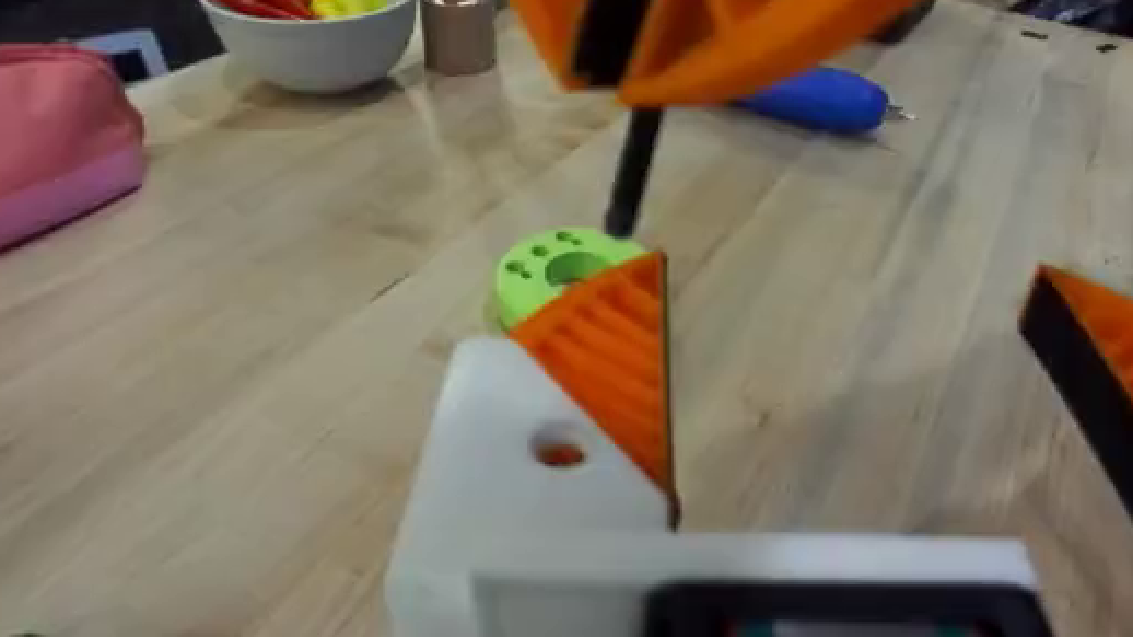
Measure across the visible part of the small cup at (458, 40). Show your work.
True size ~ 5.6 cm
Edge pixels: (458, 3), (458, 73)
Size in the image = 73 - 3 = 70 px
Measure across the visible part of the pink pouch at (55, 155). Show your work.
True size ~ 10.5 cm
Edge pixels: (55, 44), (55, 224)
Size in the image = 224 - 44 = 180 px
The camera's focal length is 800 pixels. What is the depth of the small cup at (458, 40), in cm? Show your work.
Distance = focal length * true size / size in the image = 800 * 5.6 / 70 = 64.0 cm
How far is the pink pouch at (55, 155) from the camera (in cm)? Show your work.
Distance = focal length * true size / size in the image = 800 * 10.5 / 180 = 46.7 cm
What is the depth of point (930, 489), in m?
0.352
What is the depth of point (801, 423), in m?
0.377
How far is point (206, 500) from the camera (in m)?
0.319
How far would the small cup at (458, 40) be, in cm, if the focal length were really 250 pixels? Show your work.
Distance = focal length * true size / size in the image = 250 * 5.6 / 70 = 20.0 cm
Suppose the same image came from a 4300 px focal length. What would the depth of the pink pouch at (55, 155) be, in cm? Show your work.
Distance = focal length * true size / size in the image = 4300 * 10.5 / 180 = 250.8 cm
